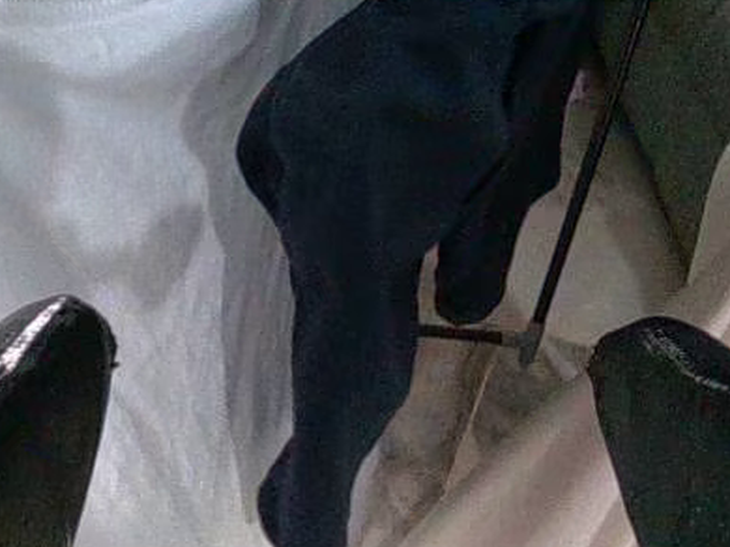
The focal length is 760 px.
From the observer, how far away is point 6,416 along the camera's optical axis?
0.223 feet

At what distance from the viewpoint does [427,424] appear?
95.1cm

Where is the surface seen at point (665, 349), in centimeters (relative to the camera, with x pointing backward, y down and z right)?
(-9.1, 0.9, 3.4)

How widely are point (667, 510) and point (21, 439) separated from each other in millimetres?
70

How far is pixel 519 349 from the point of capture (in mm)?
1048

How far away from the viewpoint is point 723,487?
0.08 metres

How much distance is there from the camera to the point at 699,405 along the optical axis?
80 mm

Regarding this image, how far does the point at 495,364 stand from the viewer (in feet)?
3.39

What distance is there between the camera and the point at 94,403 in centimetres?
9.4

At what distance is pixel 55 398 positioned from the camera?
0.259 feet

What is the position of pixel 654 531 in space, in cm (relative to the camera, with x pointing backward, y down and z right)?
(-9.0, 3.0, 3.3)

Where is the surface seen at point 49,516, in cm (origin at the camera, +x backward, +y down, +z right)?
(-7.7, 2.6, -3.3)

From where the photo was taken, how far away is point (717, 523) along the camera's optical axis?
0.259 feet
